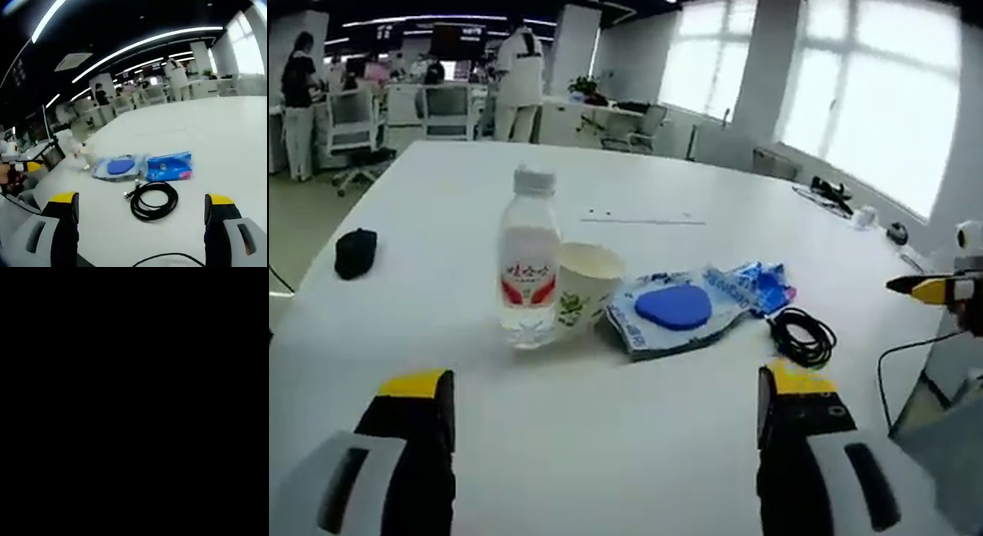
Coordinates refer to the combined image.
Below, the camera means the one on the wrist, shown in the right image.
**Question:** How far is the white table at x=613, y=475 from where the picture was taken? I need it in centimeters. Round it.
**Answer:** The depth of the white table at x=613, y=475 is 20 cm.

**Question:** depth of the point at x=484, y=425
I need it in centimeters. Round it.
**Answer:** The distance between the lens and the point at x=484, y=425 is 21 cm.

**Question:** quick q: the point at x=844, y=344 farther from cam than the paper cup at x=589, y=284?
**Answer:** yep

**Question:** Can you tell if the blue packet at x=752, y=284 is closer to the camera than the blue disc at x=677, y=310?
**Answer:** nope

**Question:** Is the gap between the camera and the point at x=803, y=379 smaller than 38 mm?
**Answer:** nope

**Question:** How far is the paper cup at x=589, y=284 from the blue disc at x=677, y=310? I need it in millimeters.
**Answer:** The distance separating the paper cup at x=589, y=284 and the blue disc at x=677, y=310 is roughly 146 mm.

